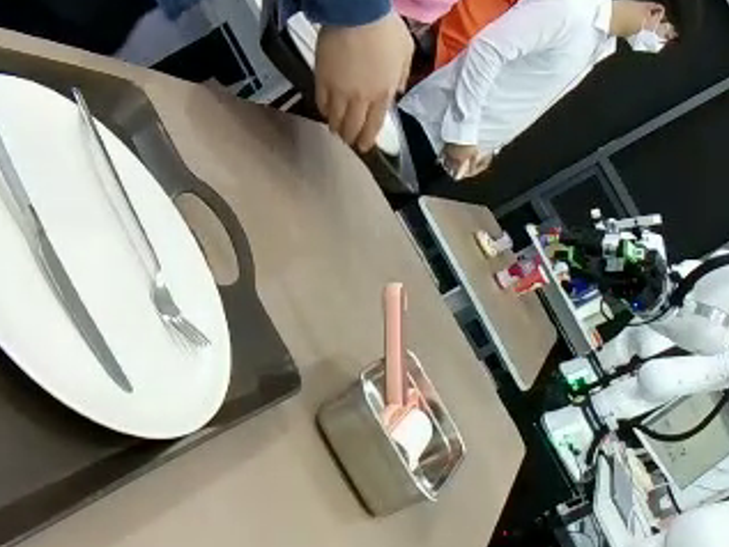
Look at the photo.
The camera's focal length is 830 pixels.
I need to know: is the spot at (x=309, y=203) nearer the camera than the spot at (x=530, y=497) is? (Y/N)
Y

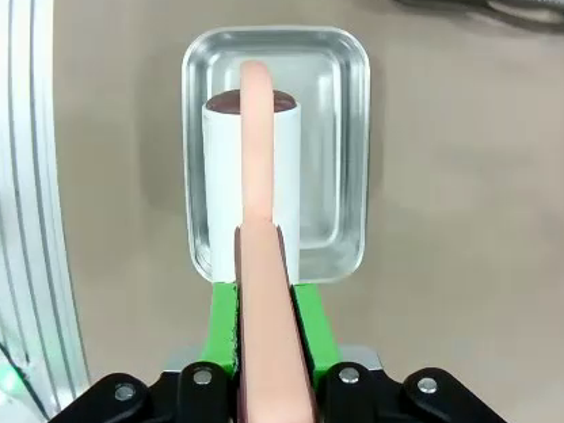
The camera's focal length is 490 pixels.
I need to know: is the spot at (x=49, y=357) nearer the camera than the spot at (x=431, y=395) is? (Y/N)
N

